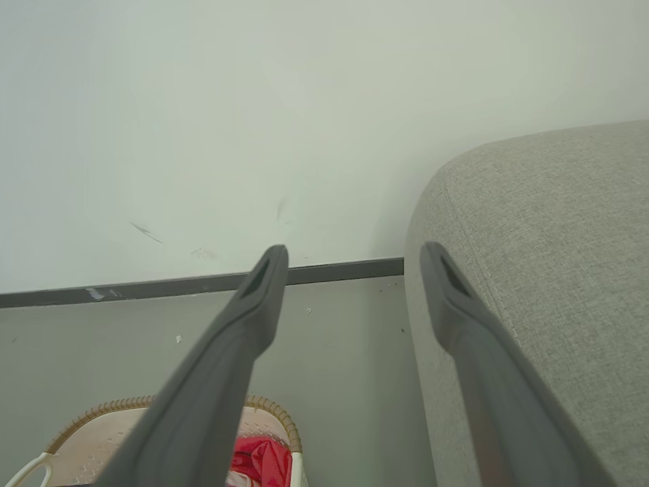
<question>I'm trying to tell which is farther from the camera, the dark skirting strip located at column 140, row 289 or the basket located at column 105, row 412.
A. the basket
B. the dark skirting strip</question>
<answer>B. the dark skirting strip</answer>
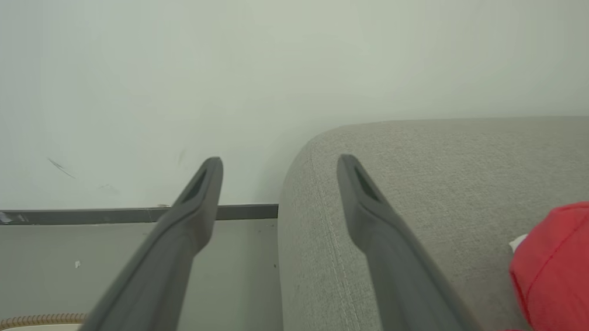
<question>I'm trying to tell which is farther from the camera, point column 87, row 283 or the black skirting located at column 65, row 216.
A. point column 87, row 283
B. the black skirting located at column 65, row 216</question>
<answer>B. the black skirting located at column 65, row 216</answer>
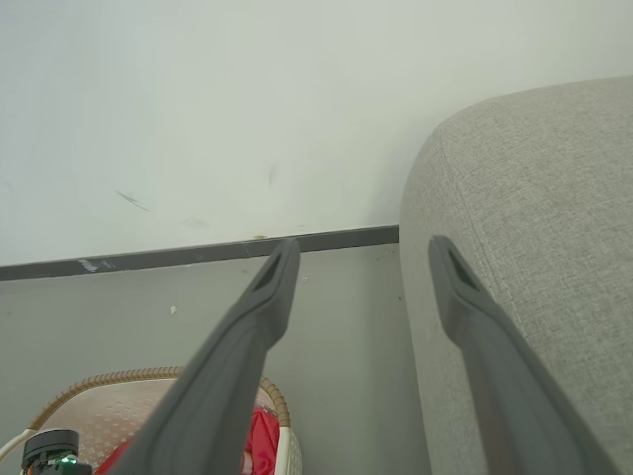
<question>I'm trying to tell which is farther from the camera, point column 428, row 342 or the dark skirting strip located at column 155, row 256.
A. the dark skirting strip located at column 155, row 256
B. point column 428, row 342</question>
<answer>A. the dark skirting strip located at column 155, row 256</answer>
